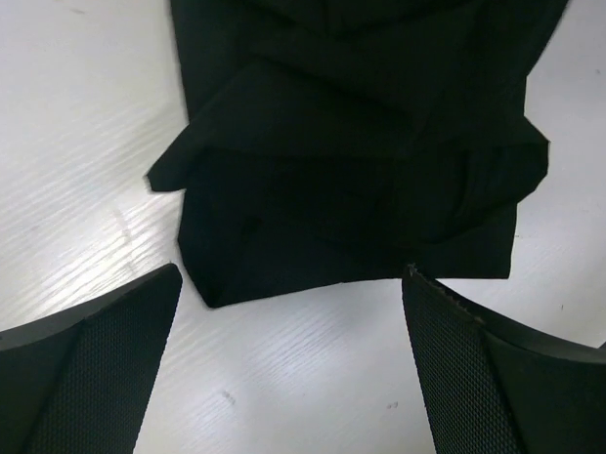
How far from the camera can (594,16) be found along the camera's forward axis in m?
0.30

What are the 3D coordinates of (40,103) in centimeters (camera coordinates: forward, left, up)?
(22.2, 15.3, 7.2)

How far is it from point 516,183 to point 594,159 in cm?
8.6

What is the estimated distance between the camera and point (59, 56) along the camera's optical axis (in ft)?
0.73

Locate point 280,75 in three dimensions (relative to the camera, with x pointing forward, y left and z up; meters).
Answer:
(0.242, 0.014, 0.095)

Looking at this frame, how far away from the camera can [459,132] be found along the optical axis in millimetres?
271

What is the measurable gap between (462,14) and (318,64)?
112 mm

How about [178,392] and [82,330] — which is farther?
[178,392]

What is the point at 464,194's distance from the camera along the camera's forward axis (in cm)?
27.4

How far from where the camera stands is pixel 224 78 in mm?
239

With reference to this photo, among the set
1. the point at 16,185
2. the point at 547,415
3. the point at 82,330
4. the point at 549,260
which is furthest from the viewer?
the point at 549,260

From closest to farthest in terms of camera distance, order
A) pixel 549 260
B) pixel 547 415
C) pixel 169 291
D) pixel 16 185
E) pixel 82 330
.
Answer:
pixel 547 415 → pixel 82 330 → pixel 169 291 → pixel 16 185 → pixel 549 260

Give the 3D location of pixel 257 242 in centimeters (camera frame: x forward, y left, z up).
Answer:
(24.6, 2.9, -1.0)

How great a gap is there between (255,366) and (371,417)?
95mm

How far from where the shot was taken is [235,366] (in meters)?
0.25

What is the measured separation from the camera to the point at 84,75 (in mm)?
227

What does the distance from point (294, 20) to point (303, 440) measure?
282mm

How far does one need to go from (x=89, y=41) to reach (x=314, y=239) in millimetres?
181

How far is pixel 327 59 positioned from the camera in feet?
0.81

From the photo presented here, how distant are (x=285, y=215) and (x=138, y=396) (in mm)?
151

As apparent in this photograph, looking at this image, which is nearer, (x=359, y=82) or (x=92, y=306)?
(x=92, y=306)

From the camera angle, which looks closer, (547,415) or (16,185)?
(547,415)

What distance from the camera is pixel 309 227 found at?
0.25m
